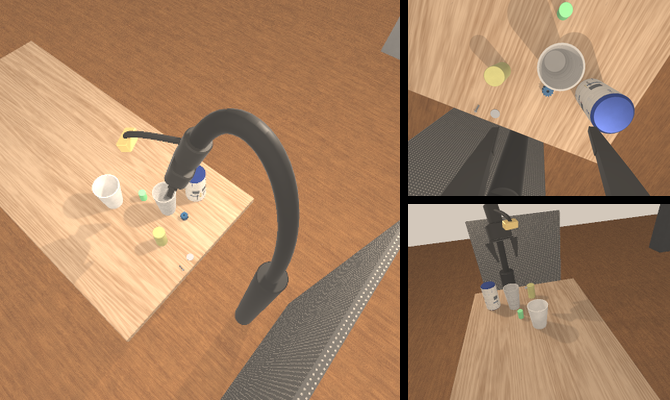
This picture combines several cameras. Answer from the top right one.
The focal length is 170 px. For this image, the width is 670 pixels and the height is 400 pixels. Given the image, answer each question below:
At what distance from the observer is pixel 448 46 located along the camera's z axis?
33.7 centimetres

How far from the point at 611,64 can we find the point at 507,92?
226 millimetres

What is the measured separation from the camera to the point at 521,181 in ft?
1.564

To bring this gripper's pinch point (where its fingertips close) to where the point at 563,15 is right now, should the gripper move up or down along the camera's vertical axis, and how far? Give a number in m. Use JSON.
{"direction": "up", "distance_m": 0.168}

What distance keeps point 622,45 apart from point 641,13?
0.213 ft

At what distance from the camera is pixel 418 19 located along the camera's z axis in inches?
12.71

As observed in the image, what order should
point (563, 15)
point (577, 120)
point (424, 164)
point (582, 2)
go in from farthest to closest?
point (424, 164) → point (577, 120) → point (582, 2) → point (563, 15)

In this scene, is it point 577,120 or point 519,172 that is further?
point 519,172

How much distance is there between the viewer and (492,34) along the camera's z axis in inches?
13.00

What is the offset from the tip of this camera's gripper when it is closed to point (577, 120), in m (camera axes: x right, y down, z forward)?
(0.083, 0.023, 0.233)

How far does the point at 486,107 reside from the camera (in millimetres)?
376

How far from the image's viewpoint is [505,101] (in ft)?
1.221

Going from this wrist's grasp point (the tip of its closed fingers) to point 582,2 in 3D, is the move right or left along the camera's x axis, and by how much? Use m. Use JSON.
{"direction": "right", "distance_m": 0.076}

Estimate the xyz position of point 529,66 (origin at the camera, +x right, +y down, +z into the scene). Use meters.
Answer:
(-0.019, -0.065, 0.349)

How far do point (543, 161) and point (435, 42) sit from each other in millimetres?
746

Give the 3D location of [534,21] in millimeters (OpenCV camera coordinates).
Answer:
(-9, -147, 323)

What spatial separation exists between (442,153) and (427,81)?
1.376 feet

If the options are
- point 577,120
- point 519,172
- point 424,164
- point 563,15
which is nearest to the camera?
point 563,15

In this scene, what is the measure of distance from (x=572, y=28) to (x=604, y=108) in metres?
0.174

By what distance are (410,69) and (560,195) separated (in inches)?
55.98

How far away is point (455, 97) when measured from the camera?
370 mm

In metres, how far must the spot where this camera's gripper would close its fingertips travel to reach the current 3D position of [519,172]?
0.395

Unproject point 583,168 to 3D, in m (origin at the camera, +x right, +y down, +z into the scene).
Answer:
(0.348, 0.549, 1.307)

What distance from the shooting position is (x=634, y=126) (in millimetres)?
1197

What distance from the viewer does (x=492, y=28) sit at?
0.327 metres
